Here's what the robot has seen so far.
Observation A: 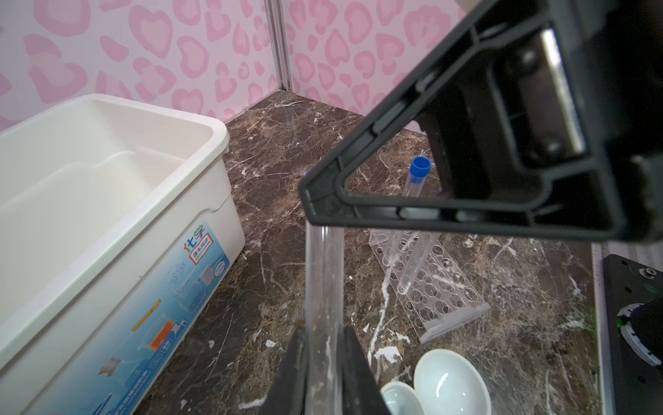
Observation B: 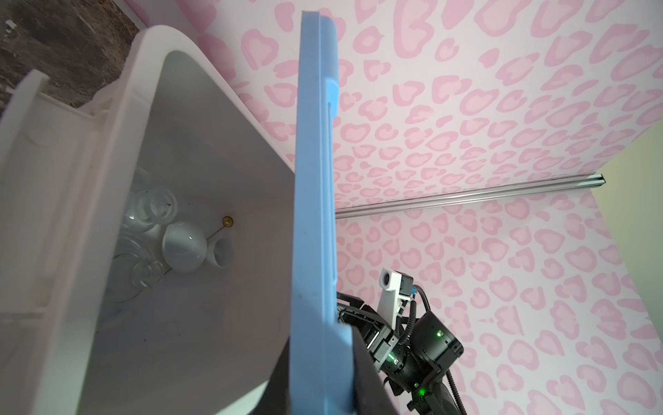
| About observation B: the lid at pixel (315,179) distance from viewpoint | 7.9 cm |
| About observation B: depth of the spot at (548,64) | 42.8 cm |
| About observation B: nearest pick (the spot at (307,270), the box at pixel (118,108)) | the spot at (307,270) |
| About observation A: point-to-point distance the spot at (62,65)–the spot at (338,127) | 47.1 cm |
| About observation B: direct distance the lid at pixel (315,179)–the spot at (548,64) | 59.5 cm |
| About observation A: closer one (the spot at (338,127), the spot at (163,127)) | the spot at (163,127) |
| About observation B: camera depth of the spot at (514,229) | 76.6 cm |
